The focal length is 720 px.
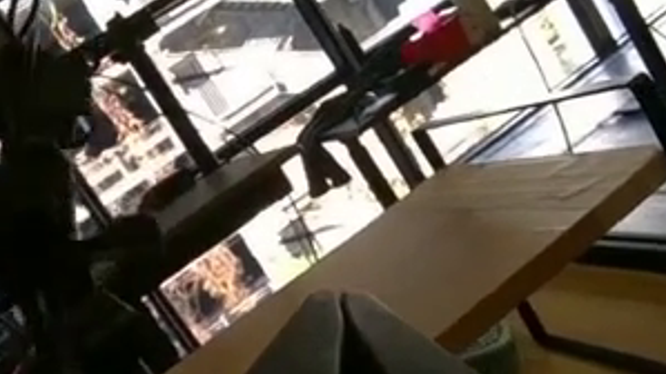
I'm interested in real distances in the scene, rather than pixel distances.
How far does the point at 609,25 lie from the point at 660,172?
147.40 inches

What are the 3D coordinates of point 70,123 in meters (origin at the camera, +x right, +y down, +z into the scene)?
(-0.210, -0.050, 0.561)

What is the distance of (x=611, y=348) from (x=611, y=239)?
0.437 ft

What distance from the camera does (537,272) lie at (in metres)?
0.300

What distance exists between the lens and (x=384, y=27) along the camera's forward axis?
3.734m

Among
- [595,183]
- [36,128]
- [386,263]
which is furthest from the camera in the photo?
[36,128]

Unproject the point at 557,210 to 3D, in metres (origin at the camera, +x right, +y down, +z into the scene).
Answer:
(0.099, 0.011, 0.330)

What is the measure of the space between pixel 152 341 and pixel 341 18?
3102 mm

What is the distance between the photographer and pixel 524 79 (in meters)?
3.648

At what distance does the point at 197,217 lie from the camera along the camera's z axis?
125.4 cm

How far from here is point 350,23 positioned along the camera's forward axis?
12.112 ft

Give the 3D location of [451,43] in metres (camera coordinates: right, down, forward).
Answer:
(0.527, -0.651, 3.349)

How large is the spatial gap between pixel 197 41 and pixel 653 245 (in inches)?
124.70

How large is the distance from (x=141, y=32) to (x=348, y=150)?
76.40 inches

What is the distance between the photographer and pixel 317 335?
8.7 centimetres

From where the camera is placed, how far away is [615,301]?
53.0 centimetres

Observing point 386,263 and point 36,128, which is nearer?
point 386,263

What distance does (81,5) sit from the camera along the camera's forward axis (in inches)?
132.11

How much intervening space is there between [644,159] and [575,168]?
4.6cm

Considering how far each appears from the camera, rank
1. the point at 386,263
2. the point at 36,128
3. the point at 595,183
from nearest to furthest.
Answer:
the point at 595,183, the point at 386,263, the point at 36,128

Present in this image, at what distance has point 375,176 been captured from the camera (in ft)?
11.527
